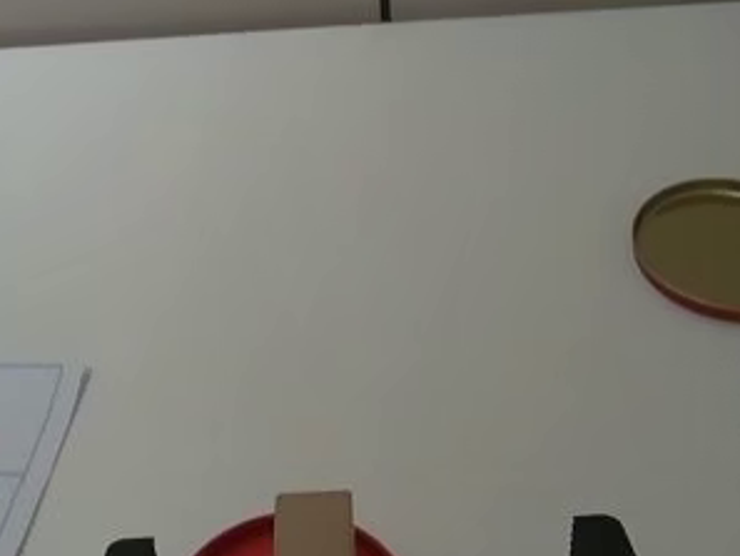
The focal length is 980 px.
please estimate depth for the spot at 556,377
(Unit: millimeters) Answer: around 307 millimeters
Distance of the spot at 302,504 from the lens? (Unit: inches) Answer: around 9.2 inches
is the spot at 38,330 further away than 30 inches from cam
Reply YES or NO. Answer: NO
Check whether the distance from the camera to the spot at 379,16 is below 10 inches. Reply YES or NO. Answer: NO
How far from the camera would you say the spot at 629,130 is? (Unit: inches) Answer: around 15.3 inches
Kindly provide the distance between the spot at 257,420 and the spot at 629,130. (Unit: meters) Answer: around 0.190 meters
